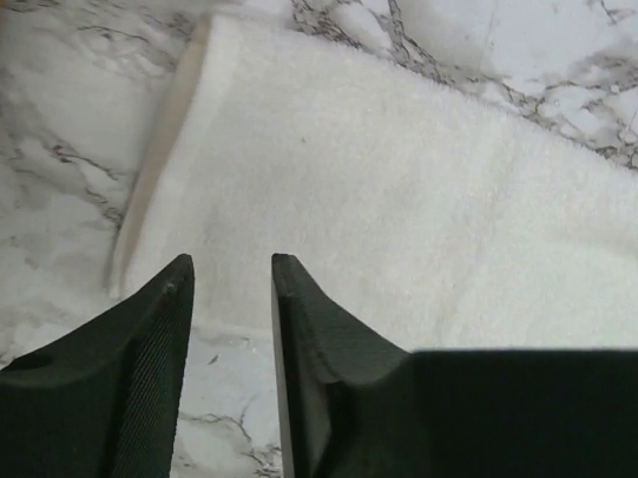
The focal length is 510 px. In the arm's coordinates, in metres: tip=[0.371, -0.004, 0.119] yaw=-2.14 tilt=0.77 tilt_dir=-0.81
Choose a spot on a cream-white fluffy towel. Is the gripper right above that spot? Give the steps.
Cream-white fluffy towel: pixel (462, 224)
Going straight down, the gripper lands at: (191, 211)
Gap right in the picture: about 0.150 m
Gap up in the picture: about -0.013 m
Picture right, in the arm's axes = (cos(yaw), sin(yaw)) = (cos(-2.14), sin(-2.14)) = (-0.539, -0.842)
Picture up, in the arm's axes = (-sin(yaw), cos(yaw)) = (0.842, -0.539)
Move = gap right * picture right + gap up * picture up = 0.150 * (-0.539, -0.842) + (-0.013) * (0.842, -0.539) = (-0.092, -0.119) m
Goal = tip + move = (0.371, -0.004) + (-0.092, -0.119) = (0.279, -0.123) m
Length of the move = sqrt((-0.092)^2 + (-0.119)^2) = 0.150 m
Lined up (within 0.02 m)? 0.150 >= 0.02, so no
